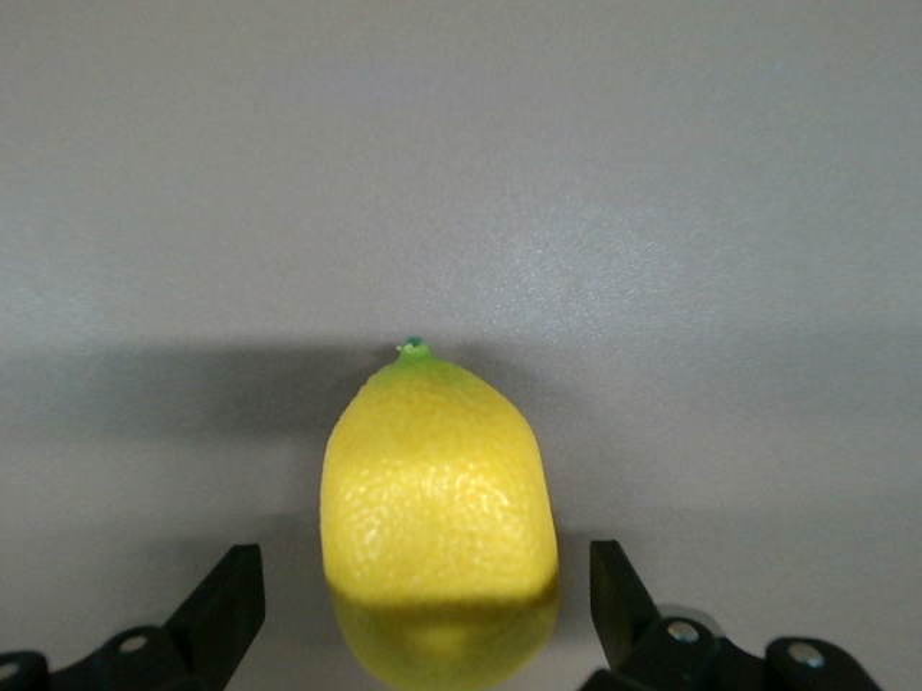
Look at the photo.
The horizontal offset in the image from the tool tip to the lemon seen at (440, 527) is 0.5 cm to the right.
